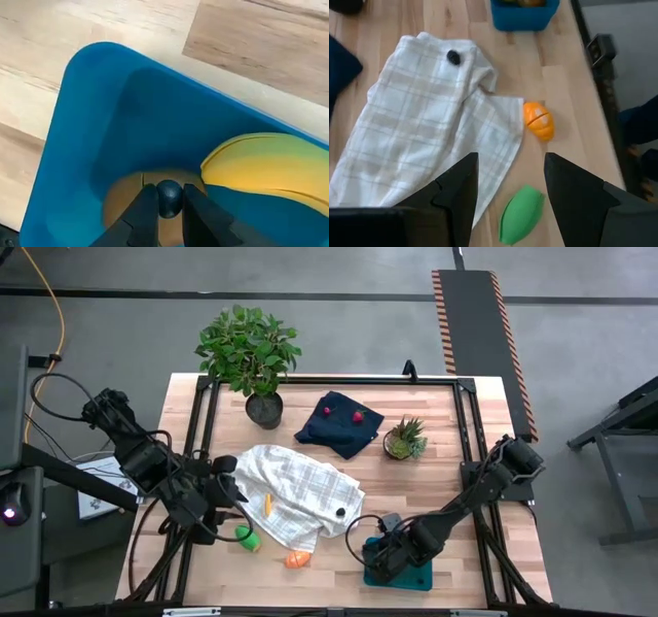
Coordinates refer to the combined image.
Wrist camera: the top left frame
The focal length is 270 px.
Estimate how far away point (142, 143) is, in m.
0.181
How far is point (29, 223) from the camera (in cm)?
14.2
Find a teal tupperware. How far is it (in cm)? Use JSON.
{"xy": [84, 125], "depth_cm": 15.0}
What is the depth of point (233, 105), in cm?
16.0
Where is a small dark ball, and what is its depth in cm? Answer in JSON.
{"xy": [168, 198], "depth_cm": 10.1}
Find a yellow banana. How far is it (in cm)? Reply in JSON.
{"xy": [290, 176], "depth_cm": 13.6}
